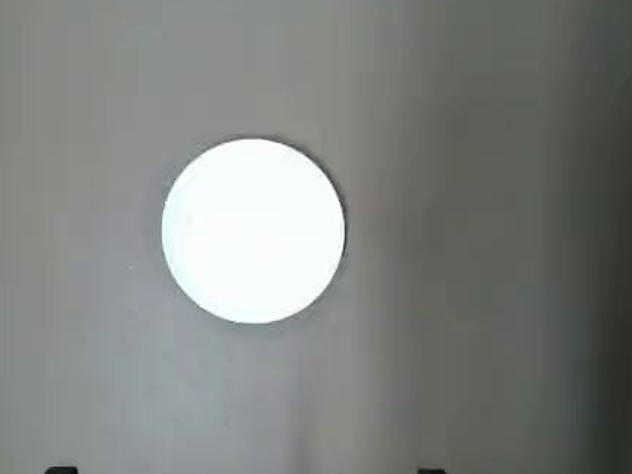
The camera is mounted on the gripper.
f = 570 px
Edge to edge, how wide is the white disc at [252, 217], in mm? Roughly 187 mm.
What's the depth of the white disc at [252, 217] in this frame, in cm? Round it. About 59 cm.
